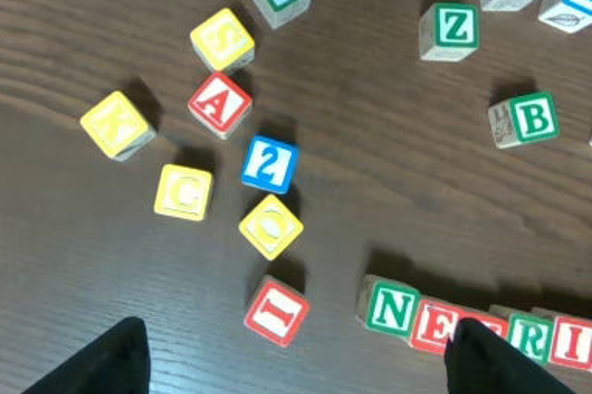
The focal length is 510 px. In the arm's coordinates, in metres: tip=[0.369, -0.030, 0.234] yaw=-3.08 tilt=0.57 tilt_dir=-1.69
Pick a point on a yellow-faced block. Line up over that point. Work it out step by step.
Yellow-faced block: at (271, 228)
Spot straight below the gripper: (250, 257)
Gap right in the picture ≈ 0.011 m
Gap up in the picture ≈ 0.019 m
Picture right, in the arm's axes = (cos(yaw), sin(yaw)) = (cos(-3.08), sin(-3.08)) = (-0.998, -0.062)
Picture up, in the arm's axes = (-sin(yaw), cos(yaw)) = (0.062, -0.998)
Move = gap right · picture right + gap up · picture up = 0.011 · (-0.998, -0.062) + 0.019 · (0.062, -0.998) = (-0.010, -0.020) m
Target = tip + move = (0.369, -0.030) + (-0.010, -0.020) = (0.359, -0.050) m
Length of the move = √((-0.010)² + (-0.020)²) = 0.022 m
Lined up already (within 0.02 m)? 0.022 ≥ 0.02, so no
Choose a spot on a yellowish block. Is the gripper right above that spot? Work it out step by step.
Yellowish block: at (220, 38)
Spot straight below the gripper: (250, 257)
Gap right in the picture ≈ -0.023 m
Gap up in the picture ≈ 0.137 m
Picture right, in the arm's axes = (cos(yaw), sin(yaw)) = (cos(-3.08), sin(-3.08)) = (-0.998, -0.062)
Picture up, in the arm's axes = (-sin(yaw), cos(yaw)) = (0.062, -0.998)
Move = gap right · picture right + gap up · picture up = -0.023 · (-0.998, -0.062) + 0.137 · (0.062, -0.998) = (0.031, -0.135) m
Target = tip + move = (0.369, -0.030) + (0.031, -0.135) = (0.400, -0.165) m
Length of the move = √(0.031² + (-0.135)²) = 0.139 m
Lined up (within 0.02 m)? 0.139 ≥ 0.02, so no
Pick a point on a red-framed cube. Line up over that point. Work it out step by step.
Red-framed cube: at (220, 104)
Spot straight below the gripper: (250, 257)
Gap right in the picture ≈ -0.021 m
Gap up in the picture ≈ 0.094 m
Picture right, in the arm's axes = (cos(yaw), sin(yaw)) = (cos(-3.08), sin(-3.08)) = (-0.998, -0.062)
Picture up, in the arm's axes = (-sin(yaw), cos(yaw)) = (0.062, -0.998)
Move = gap right · picture right + gap up · picture up = -0.021 · (-0.998, -0.062) + 0.094 · (0.062, -0.998) = (0.027, -0.093) m
Target = tip + move = (0.369, -0.030) + (0.027, -0.093) = (0.396, -0.123) m
Length of the move = √(0.027² + (-0.093)²) = 0.097 m
Lined up already (within 0.02 m)? 0.097 ≥ 0.02, so no
